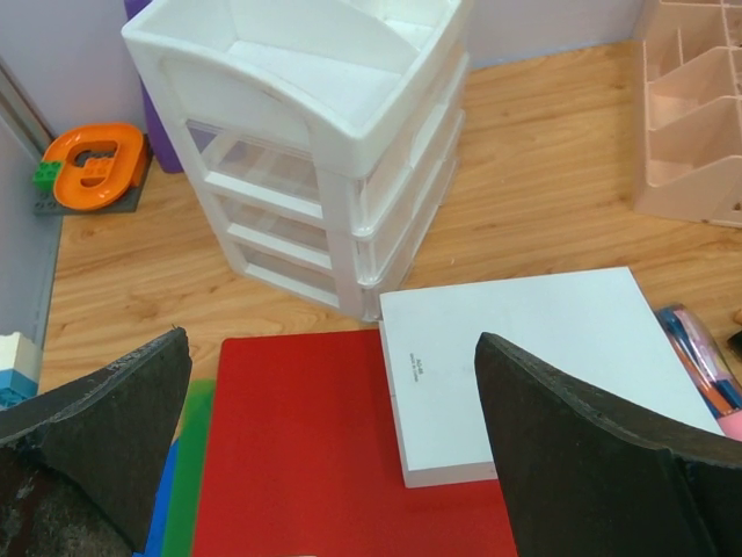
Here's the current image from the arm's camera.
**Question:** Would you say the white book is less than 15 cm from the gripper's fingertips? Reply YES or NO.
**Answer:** NO.

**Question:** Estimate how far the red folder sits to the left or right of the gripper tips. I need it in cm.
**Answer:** 2 cm left.

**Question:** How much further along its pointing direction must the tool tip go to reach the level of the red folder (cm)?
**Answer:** 3 cm.

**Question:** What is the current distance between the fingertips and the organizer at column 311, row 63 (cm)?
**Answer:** 28 cm.

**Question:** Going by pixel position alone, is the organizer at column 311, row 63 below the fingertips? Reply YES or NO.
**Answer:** NO.

